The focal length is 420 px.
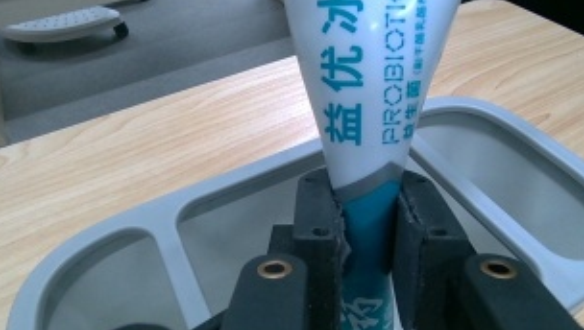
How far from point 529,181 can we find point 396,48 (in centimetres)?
8.3

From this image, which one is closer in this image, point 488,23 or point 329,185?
point 329,185

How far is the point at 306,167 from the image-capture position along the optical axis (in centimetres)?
13.2

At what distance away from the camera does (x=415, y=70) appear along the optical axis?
0.254 ft

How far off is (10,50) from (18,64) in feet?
0.406

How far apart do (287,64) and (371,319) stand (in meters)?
0.314

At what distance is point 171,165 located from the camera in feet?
0.963

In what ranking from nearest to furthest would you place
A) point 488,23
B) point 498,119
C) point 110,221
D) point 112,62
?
point 110,221
point 498,119
point 488,23
point 112,62

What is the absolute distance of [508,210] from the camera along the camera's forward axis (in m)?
0.136

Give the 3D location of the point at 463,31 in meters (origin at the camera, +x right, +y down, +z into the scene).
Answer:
(0.171, -0.133, 0.407)

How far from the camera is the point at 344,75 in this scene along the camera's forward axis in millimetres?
78

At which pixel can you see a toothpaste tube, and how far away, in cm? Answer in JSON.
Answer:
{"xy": [367, 75], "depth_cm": 7.7}

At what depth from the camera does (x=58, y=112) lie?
137.4 centimetres

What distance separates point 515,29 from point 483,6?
5.6 cm

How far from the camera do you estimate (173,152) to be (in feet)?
0.995

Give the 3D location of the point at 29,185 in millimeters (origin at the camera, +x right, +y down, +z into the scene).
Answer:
(-174, 14, 288)

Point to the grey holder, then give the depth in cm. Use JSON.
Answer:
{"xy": [529, 154], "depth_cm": 12.8}

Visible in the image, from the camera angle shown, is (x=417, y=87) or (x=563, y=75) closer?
(x=417, y=87)

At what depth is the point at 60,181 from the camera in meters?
0.289
